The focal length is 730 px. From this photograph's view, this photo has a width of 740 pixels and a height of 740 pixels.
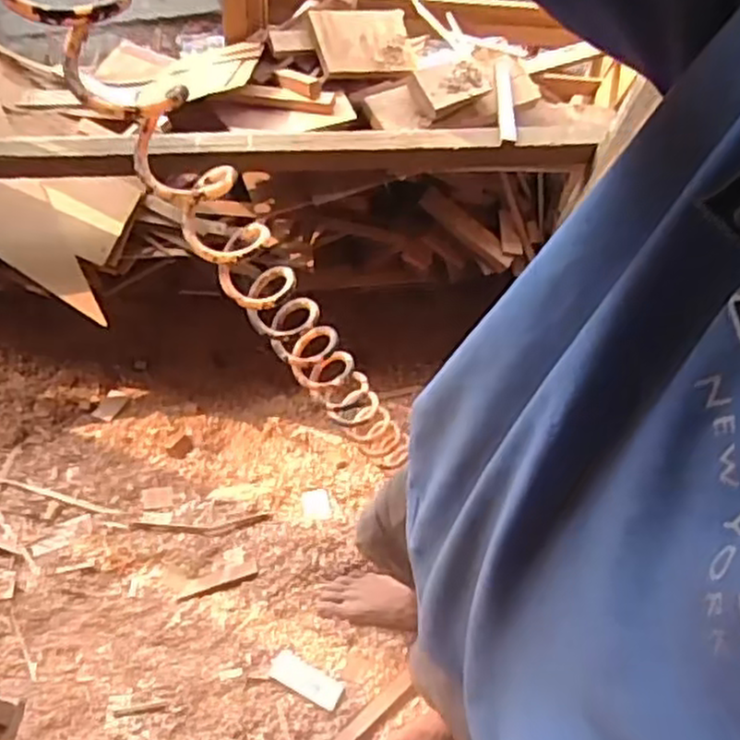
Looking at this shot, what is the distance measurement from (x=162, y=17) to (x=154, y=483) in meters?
1.403

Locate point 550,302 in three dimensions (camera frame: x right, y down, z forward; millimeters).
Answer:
(91, -34, 371)

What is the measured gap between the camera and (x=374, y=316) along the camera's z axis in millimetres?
1574

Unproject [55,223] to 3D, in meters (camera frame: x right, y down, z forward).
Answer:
(-0.564, -0.263, 1.315)

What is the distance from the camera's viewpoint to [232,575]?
4.381 feet

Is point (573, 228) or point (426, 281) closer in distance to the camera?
point (573, 228)

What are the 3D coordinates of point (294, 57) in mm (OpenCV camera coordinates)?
(-139, -576, 1350)

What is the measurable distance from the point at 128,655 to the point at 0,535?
331mm

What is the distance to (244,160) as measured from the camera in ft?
4.144

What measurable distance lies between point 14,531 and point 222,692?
489mm

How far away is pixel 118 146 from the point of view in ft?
3.994

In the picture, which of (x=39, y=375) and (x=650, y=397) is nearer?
(x=650, y=397)

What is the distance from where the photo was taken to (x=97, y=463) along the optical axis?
4.653 ft

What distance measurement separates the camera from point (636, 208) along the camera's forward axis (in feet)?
0.979

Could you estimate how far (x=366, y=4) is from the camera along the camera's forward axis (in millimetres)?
1524

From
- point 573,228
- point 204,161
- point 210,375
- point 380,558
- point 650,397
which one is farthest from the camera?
point 210,375

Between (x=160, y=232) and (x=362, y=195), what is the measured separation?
1.286 feet

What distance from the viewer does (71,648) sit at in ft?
4.160

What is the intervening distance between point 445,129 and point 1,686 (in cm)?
123.1

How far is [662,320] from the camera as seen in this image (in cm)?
29.4

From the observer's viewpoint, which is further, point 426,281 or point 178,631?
point 426,281

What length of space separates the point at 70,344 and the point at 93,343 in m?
0.055

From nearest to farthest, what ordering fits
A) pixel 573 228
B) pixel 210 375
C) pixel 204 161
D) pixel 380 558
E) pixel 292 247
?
pixel 573 228 < pixel 380 558 < pixel 204 161 < pixel 292 247 < pixel 210 375
